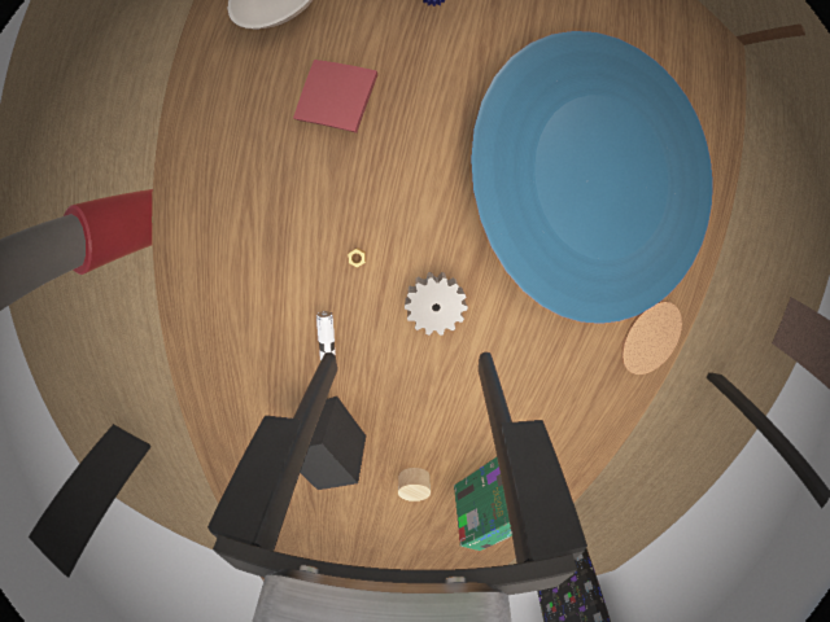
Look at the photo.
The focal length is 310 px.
| wrist image vertical delta from the gripper axis to the tile @ (335, 95) | 16 centimeters up |
| left-right and up-down from the gripper axis to the cylinder @ (414, 485) | 0 centimeters right, 23 centimeters down |
| Up or down in image to aim the fingers at the box @ (481, 508) | down |
